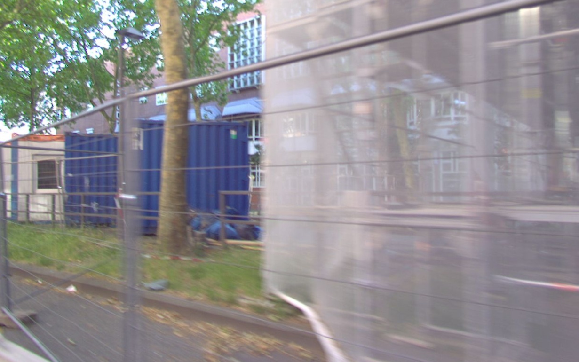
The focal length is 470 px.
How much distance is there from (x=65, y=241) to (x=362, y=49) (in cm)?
1034

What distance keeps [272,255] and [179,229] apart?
1.67 metres

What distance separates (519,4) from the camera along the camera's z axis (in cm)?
123

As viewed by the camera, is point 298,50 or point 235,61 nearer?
point 298,50

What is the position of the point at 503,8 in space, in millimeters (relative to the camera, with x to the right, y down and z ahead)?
(551, -434, 1245)

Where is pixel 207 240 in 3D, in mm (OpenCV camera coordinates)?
(-1637, 1143, 9225)

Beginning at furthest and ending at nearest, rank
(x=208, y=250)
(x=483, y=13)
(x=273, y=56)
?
1. (x=208, y=250)
2. (x=273, y=56)
3. (x=483, y=13)

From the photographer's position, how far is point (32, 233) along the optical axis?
11850 millimetres

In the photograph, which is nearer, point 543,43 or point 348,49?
point 348,49

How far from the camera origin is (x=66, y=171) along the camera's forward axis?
12.2 m

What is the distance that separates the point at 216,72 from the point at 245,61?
0.39ft

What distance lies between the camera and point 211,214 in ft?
35.8

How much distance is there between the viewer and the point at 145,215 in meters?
10.4

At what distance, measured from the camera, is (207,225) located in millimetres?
9501

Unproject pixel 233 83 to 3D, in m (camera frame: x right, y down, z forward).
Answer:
(-0.20, -0.34, 1.67)

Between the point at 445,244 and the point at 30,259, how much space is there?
880 centimetres

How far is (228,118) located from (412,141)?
1.61 metres

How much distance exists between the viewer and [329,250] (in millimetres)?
11802

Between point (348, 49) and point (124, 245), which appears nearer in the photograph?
point (348, 49)

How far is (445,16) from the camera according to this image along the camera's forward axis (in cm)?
119

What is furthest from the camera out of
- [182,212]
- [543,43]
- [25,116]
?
[25,116]

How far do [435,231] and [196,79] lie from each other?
176 cm

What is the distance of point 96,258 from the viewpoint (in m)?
9.12
